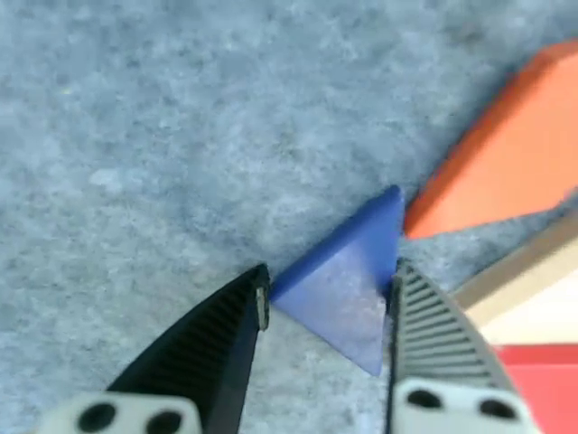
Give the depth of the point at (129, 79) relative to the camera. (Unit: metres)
0.089 metres, roughly.
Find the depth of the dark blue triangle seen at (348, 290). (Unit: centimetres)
Roughly 10.7 centimetres.
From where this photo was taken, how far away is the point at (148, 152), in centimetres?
It's about 9.8 centimetres away.
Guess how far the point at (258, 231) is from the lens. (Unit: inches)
4.3 inches.
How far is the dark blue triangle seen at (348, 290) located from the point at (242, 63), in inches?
Around 2.4 inches.
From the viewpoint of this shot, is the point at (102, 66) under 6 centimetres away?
No.
